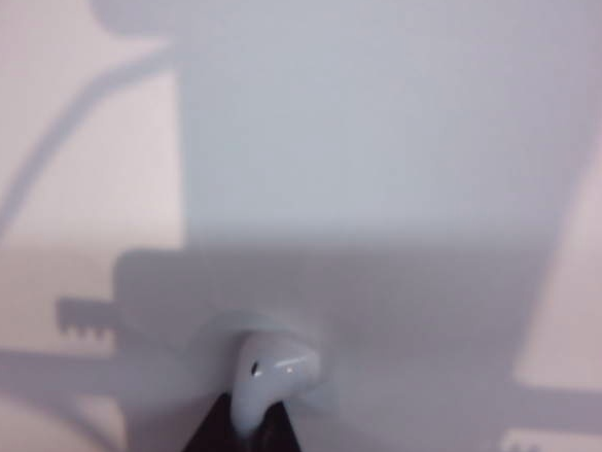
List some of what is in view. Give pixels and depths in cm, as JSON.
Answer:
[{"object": "earphone", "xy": [269, 372], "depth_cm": 8.9}]

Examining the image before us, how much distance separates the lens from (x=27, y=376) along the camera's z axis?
0.356ft

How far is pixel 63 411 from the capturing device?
110 mm

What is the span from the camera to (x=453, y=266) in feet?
0.310

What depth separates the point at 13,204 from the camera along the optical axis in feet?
0.320

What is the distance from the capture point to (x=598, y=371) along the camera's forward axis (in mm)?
98

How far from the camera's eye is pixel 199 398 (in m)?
0.107

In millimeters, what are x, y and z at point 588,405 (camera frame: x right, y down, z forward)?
(61, 38, 100)

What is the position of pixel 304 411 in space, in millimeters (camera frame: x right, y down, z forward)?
(1, 42, 105)

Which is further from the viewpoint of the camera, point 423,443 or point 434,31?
point 423,443

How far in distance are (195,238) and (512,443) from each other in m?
0.083

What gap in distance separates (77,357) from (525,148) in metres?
0.104

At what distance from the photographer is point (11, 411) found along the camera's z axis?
111 millimetres

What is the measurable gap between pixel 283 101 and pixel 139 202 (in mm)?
36

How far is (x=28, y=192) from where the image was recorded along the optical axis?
0.317 ft
